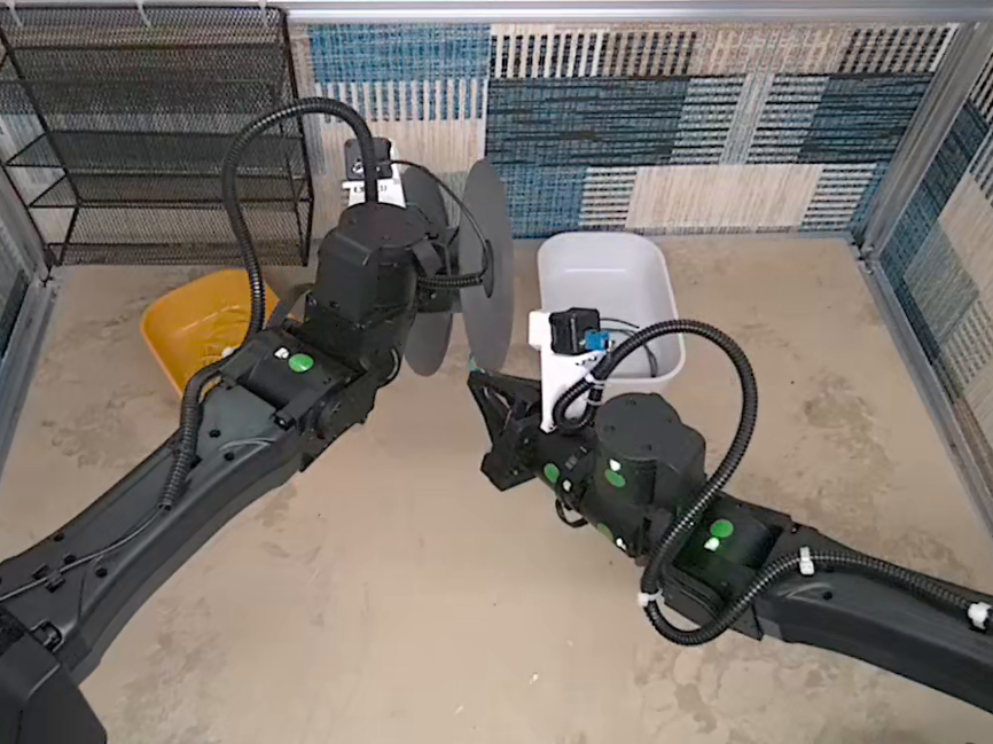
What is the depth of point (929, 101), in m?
1.101
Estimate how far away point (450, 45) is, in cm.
104.5
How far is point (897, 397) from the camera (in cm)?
108.1
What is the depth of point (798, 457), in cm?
101.6
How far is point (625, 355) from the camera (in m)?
0.637
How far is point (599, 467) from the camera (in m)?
0.588
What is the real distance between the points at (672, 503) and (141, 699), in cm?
56.8
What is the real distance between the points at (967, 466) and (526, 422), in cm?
71.9
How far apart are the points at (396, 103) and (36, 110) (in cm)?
43.8
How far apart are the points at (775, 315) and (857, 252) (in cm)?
20.6
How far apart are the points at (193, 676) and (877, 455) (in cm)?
79.9
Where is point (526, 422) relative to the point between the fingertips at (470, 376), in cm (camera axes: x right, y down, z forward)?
3.7, 2.9, -9.7
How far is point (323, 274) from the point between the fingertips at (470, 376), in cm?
22.7
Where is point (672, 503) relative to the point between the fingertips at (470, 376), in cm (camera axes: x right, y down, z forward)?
12.2, 7.4, -17.9
